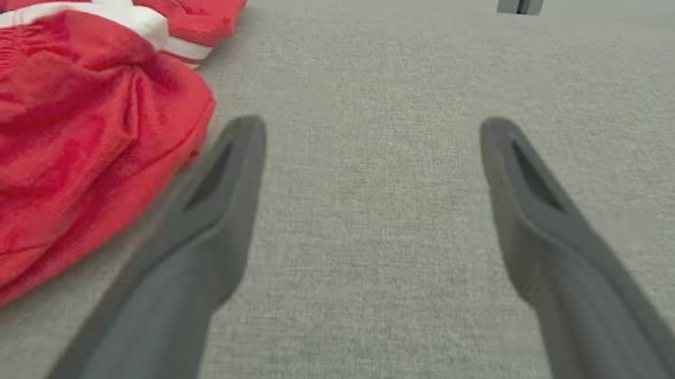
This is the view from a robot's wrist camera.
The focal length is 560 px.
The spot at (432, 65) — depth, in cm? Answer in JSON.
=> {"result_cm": 36.3}
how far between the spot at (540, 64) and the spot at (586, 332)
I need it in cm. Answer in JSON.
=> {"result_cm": 33.8}
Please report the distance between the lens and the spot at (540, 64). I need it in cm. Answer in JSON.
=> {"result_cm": 36.8}
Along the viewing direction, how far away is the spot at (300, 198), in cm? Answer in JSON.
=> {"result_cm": 26.6}
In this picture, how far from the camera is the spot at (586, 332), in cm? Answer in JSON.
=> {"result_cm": 6.6}
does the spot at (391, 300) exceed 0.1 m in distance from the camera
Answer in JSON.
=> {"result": true}
